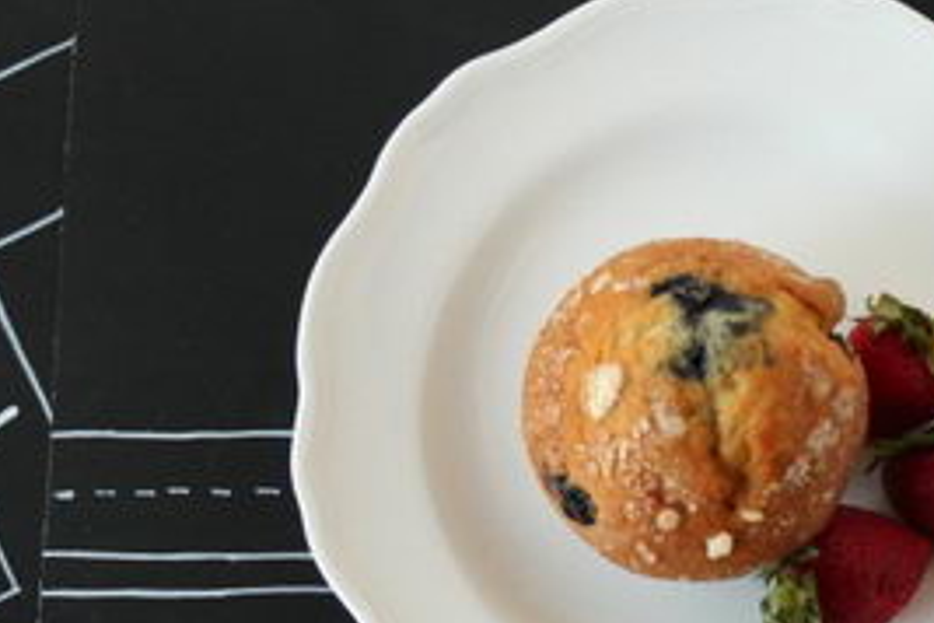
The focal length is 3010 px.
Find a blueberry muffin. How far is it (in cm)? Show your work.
Pixel: (694, 407)
Opposite edges: (592, 544), (799, 271)
Size in the image = √((799 − 592)² + (544 − 271)²) = 343 px
Real size ≈ 7.9 cm
Distance from the camera = focal length × real size / size in the image = 3010 × 7.9 / 343 = 69.3 cm
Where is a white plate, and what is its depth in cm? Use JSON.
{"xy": [806, 190], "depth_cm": 77.0}
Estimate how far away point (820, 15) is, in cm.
76.1
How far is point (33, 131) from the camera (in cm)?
80.6
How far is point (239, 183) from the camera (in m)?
0.793
